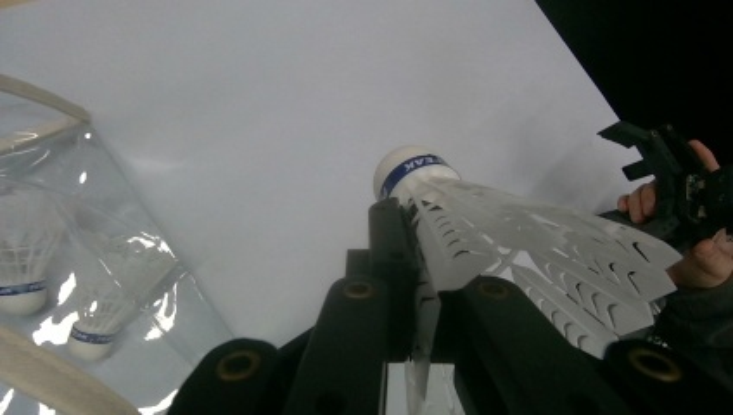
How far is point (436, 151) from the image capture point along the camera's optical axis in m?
0.41

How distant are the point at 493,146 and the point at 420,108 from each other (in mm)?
100

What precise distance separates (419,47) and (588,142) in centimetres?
26.6

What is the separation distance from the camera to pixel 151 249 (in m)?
0.28

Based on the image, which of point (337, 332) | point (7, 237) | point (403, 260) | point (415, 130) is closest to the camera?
point (337, 332)

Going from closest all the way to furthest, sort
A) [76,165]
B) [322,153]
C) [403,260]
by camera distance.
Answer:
[403,260] → [76,165] → [322,153]

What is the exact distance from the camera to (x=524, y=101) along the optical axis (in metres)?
0.48

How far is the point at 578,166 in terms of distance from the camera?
19.05 inches

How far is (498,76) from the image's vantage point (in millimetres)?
470

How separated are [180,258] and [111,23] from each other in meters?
0.21

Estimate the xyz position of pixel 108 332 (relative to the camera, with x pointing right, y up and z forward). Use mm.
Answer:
(-171, -83, 246)

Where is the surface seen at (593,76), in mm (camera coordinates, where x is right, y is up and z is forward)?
(340, 196, 558)

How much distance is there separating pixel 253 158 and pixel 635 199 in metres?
0.39

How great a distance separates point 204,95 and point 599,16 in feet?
1.95

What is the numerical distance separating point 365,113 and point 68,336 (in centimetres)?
30.4

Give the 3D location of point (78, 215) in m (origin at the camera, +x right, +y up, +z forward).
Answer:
(-0.212, -0.006, 0.273)

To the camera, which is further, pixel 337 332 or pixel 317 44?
pixel 317 44

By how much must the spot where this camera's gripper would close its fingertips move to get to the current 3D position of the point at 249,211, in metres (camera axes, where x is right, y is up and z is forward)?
(-0.110, 0.004, 0.207)

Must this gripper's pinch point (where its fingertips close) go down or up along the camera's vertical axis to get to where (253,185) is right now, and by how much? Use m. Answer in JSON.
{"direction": "up", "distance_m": 0.026}

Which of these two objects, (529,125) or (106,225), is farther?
(529,125)

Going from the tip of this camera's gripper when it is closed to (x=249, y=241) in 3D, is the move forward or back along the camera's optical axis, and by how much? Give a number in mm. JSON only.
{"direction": "forward", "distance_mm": 202}

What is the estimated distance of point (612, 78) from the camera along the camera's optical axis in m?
0.58

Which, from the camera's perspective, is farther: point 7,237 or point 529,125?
point 529,125

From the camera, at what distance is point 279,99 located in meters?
0.35

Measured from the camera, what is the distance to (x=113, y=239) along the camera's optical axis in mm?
274

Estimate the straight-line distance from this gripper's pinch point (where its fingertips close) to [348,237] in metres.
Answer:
0.24

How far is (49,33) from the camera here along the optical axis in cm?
29.5
